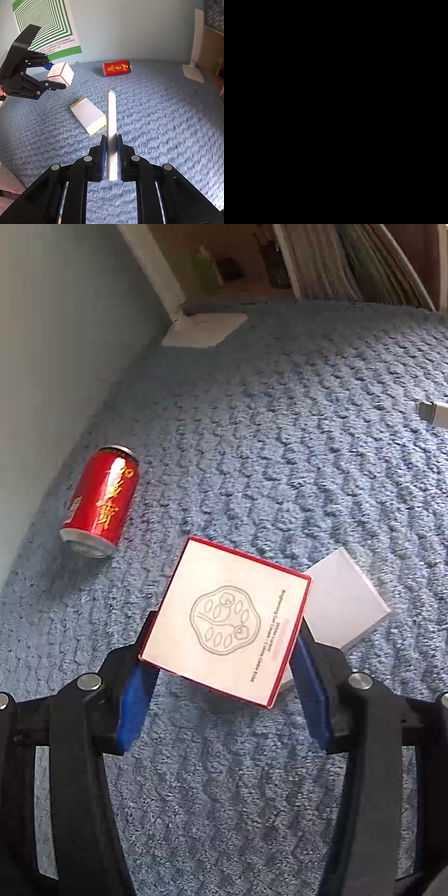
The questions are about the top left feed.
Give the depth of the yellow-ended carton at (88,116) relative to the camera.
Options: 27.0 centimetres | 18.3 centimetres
27.0 centimetres
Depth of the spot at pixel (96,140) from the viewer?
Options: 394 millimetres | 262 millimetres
262 millimetres
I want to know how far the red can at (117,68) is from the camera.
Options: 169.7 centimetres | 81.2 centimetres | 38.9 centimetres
38.9 centimetres
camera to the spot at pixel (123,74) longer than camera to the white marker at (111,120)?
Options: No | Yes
Yes
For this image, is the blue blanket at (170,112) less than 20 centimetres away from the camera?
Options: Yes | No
No
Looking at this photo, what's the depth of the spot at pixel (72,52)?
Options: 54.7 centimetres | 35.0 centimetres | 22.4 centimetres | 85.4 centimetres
54.7 centimetres
